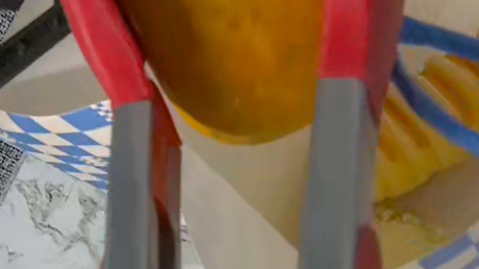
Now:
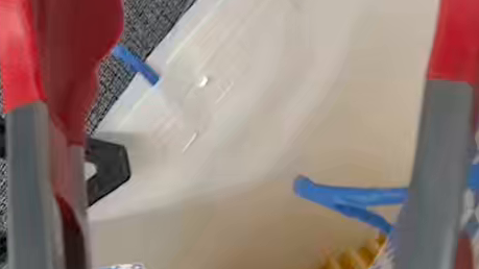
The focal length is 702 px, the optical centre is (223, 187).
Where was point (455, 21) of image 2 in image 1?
moved
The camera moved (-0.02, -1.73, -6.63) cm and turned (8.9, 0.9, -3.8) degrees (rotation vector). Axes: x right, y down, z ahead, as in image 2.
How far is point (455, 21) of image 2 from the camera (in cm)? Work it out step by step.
Same point in image 1: it moved, so can't triangulate
Estimated depth ≈ 9.3 cm
